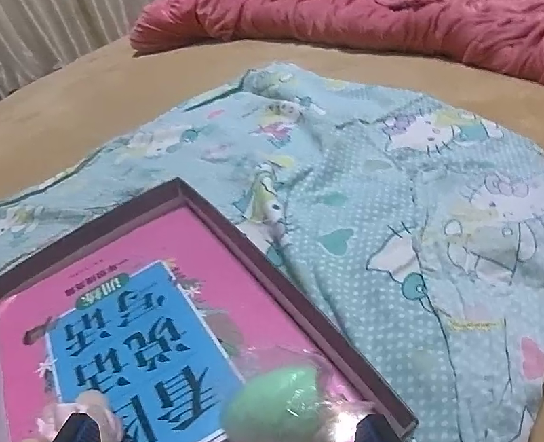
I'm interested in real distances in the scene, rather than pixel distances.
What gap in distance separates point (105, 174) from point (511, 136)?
47.7 cm

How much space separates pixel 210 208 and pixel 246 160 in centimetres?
10.2

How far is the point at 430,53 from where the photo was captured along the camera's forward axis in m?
0.610

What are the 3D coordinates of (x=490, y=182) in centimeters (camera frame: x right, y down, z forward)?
(18.3, -4.0, 31.9)

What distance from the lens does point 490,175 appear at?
1.069 ft

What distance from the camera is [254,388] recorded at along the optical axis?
0.181 metres

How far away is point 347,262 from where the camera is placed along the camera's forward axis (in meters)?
0.285

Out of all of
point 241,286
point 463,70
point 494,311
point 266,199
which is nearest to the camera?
point 494,311

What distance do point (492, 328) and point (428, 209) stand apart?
116 millimetres

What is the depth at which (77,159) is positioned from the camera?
592 mm

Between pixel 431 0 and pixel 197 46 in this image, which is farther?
pixel 197 46

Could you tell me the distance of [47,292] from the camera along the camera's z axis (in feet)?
1.082

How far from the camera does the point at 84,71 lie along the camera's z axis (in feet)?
4.021

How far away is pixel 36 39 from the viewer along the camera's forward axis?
2262 mm

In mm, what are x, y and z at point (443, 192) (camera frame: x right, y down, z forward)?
(137, -28, 319)

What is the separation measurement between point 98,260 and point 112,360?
122 millimetres

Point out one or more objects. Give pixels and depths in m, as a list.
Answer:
- blue cartoon sheet (441, 225): 0.291 m
- pink bow (110, 426): 0.190 m

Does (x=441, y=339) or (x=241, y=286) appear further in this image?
(x=241, y=286)
